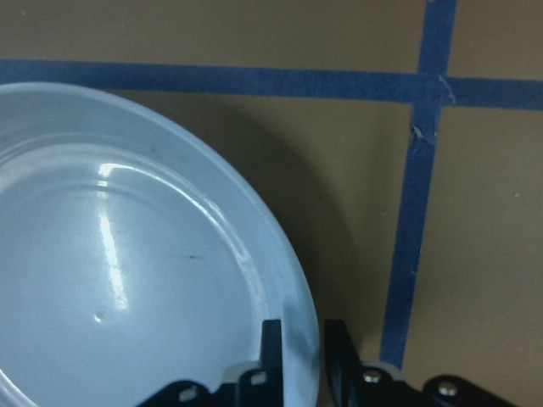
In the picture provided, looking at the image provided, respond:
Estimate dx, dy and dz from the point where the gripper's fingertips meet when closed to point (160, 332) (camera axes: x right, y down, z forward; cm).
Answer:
(-6.1, -0.2, 1.2)

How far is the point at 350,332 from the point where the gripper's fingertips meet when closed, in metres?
0.021

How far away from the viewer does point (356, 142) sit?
0.478 feet

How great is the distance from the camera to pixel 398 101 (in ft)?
0.460

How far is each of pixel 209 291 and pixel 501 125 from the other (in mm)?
127

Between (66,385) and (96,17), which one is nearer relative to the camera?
(96,17)

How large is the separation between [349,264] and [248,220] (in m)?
0.044

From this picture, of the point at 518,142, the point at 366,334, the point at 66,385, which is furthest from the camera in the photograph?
the point at 66,385

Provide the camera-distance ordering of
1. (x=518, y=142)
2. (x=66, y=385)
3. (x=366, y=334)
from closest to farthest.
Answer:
(x=518, y=142)
(x=366, y=334)
(x=66, y=385)

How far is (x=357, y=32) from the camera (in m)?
0.137

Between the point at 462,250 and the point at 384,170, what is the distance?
0.141ft

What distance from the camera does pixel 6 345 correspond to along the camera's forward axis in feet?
0.607

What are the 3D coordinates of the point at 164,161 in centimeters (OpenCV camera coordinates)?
(-4.2, -1.7, 15.2)

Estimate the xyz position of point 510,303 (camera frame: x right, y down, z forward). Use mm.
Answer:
(91, 38, 151)

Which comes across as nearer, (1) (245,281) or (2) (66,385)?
(1) (245,281)

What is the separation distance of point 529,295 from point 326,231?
80 millimetres

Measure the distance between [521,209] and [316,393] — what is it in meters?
0.103

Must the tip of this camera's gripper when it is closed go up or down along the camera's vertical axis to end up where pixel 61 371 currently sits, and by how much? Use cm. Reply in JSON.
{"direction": "down", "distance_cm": 2.1}

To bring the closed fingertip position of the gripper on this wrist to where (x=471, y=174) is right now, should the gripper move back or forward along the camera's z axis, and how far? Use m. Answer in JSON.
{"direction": "back", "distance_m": 0.018}

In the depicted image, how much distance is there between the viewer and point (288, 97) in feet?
0.478

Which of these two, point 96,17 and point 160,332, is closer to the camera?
point 96,17

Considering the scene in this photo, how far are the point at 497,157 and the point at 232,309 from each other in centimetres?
11.7

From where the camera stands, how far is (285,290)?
15.3cm

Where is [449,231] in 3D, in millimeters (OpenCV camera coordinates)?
(66, 10, 148)

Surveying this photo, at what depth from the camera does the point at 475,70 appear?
13.4 centimetres

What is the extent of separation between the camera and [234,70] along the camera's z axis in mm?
146

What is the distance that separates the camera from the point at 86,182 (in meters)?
0.160
